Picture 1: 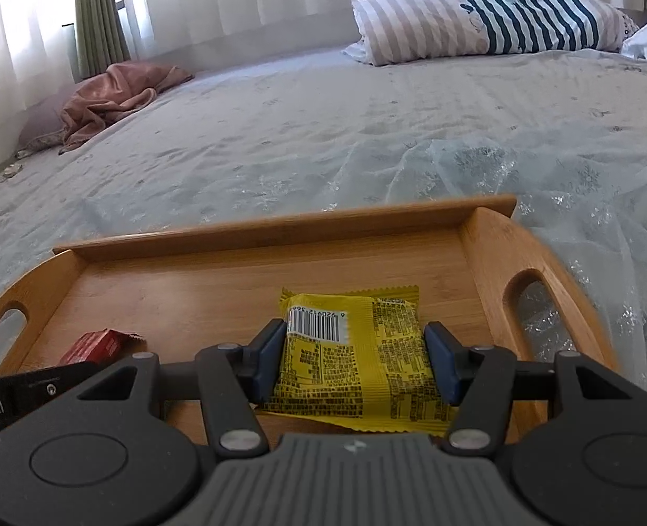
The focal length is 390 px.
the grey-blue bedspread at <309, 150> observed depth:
42.9 cm
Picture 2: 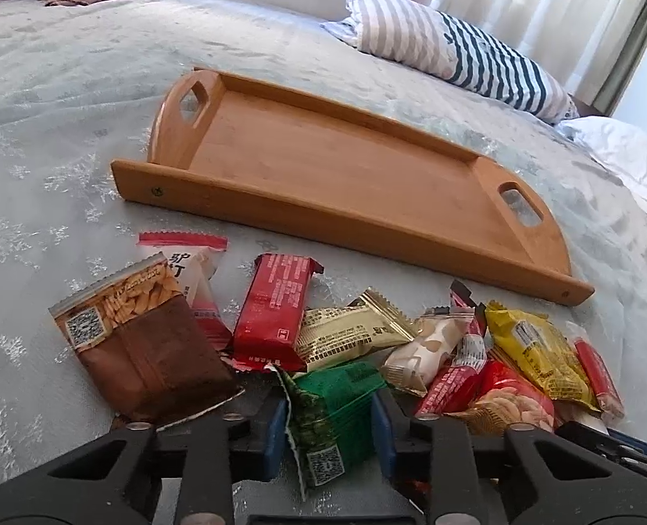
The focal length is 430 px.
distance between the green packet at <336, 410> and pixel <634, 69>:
208.8 cm
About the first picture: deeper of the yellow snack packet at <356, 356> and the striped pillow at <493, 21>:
the striped pillow
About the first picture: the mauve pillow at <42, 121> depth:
94.8 cm
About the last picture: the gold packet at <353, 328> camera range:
20.4 cm
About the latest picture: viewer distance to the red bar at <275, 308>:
18.8 cm
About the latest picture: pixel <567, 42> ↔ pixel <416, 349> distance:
198.6 cm
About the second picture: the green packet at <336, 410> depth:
14.2 cm
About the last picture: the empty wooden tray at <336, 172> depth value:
36.0 cm
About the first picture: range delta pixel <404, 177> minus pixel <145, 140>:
-35.5 cm
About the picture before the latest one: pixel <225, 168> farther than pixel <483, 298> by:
23.5 cm
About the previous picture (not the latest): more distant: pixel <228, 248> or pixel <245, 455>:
pixel <228, 248>
